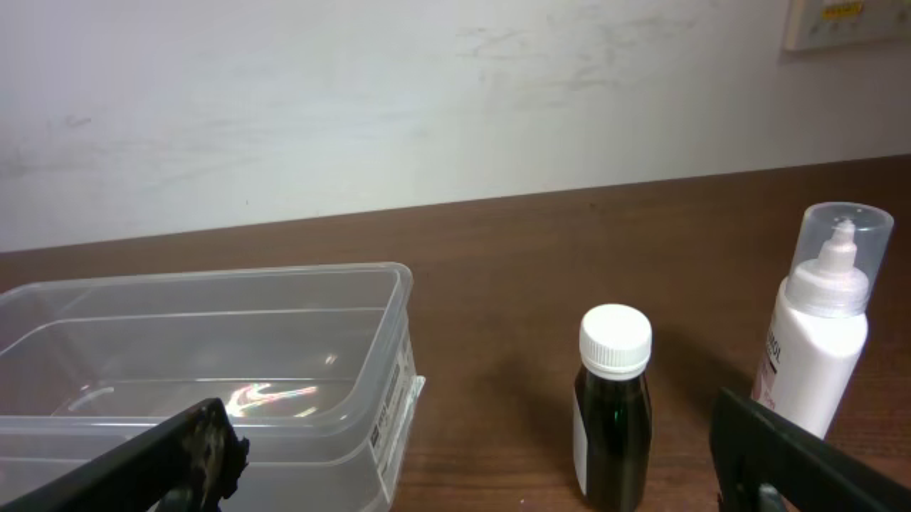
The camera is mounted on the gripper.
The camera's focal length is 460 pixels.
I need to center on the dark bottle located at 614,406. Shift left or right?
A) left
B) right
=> B
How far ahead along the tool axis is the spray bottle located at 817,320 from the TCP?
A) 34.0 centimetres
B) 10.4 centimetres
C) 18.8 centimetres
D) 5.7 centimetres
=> B
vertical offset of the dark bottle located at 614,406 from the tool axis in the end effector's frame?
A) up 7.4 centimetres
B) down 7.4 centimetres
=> B
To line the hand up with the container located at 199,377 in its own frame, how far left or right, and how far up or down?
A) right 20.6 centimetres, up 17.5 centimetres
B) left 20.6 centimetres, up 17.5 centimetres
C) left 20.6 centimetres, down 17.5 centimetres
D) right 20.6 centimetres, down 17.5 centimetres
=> C
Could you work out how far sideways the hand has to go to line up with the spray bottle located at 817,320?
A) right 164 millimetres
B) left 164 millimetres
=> A
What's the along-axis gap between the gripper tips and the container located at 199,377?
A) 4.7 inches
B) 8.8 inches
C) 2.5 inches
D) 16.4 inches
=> B
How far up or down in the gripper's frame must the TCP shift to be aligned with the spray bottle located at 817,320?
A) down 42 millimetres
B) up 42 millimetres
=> A
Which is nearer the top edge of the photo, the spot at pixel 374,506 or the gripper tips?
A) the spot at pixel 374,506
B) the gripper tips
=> B
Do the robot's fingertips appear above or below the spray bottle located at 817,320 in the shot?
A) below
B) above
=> A
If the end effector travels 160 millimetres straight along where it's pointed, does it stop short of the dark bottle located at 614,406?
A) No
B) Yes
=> A
